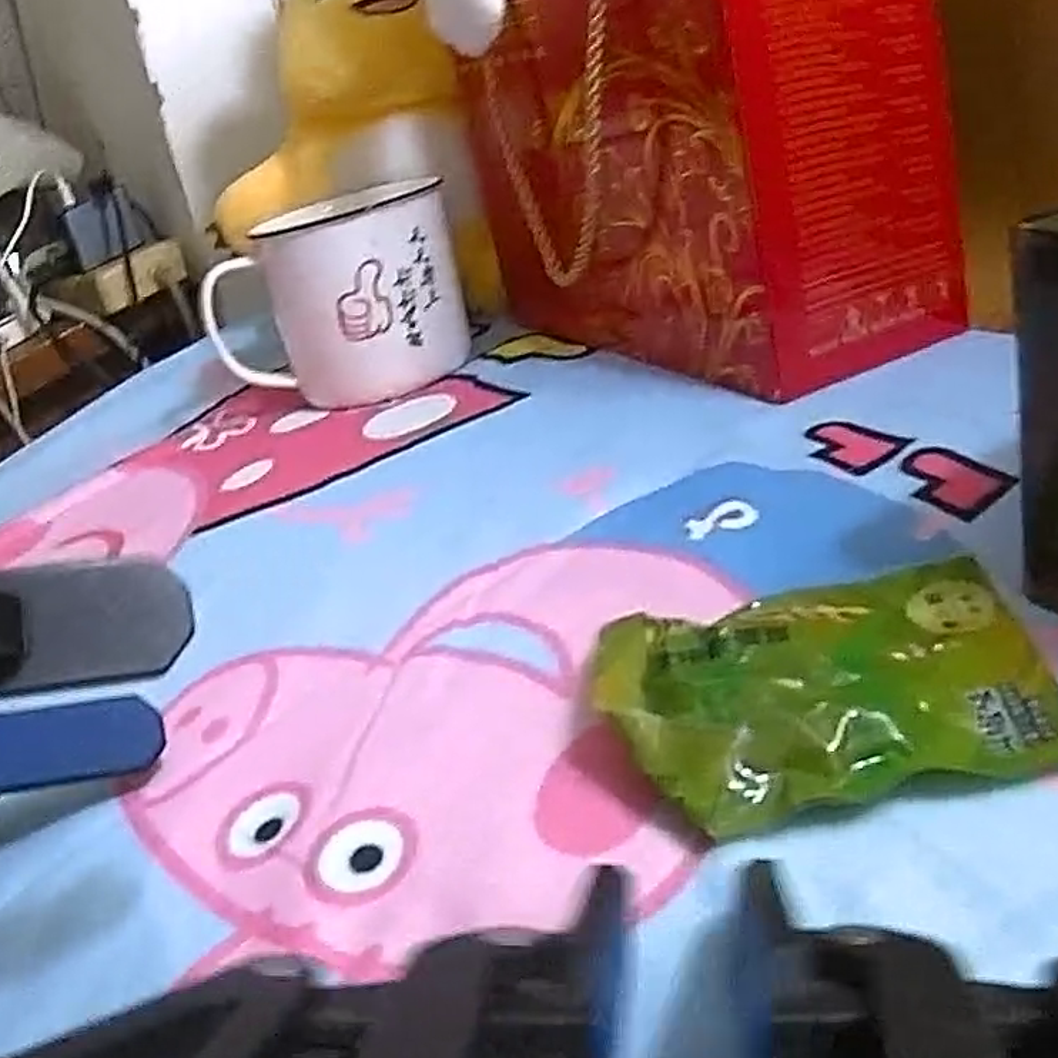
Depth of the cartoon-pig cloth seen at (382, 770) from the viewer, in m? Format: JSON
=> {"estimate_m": 0.211}
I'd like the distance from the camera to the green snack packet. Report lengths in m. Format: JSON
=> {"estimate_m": 0.184}
